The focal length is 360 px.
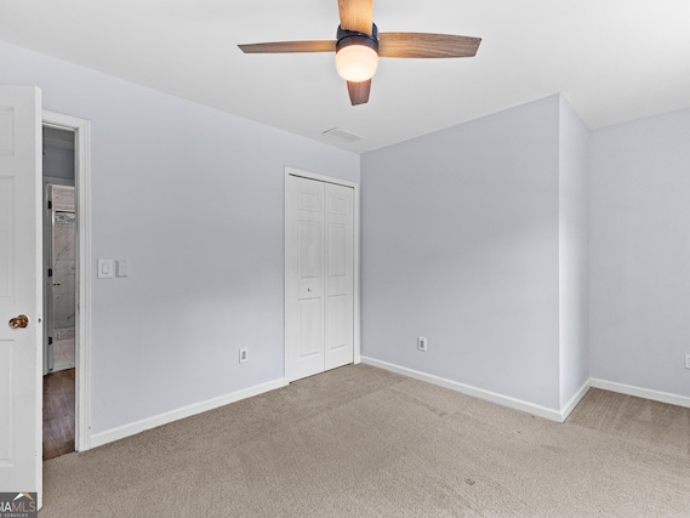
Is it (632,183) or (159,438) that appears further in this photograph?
(632,183)

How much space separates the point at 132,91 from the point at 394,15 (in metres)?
1.90

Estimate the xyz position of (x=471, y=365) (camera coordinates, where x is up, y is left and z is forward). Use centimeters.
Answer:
(-96, -113, 325)

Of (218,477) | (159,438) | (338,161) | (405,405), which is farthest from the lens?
(338,161)

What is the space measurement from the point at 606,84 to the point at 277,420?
11.3 feet

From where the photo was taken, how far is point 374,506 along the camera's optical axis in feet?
5.96

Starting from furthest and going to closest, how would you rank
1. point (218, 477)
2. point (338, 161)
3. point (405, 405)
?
point (338, 161), point (405, 405), point (218, 477)

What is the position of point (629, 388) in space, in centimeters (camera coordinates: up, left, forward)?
(-117, -256, 324)

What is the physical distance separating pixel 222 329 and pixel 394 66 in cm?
238

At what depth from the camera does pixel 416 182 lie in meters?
3.71

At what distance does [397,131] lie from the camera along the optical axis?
354 centimetres

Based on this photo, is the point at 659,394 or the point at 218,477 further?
the point at 659,394

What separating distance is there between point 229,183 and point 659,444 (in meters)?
3.64

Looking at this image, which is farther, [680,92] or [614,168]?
[614,168]

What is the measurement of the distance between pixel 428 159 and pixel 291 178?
4.50 ft

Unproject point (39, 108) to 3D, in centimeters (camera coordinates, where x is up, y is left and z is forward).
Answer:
(75, 152, 182)

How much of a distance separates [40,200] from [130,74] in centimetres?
116

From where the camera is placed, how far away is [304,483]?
201cm

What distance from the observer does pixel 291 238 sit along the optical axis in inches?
141

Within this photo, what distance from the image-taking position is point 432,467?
2148 millimetres

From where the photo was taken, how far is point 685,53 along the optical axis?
217 centimetres

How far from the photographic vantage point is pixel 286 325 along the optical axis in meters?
3.52

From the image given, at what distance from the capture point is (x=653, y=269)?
3135mm
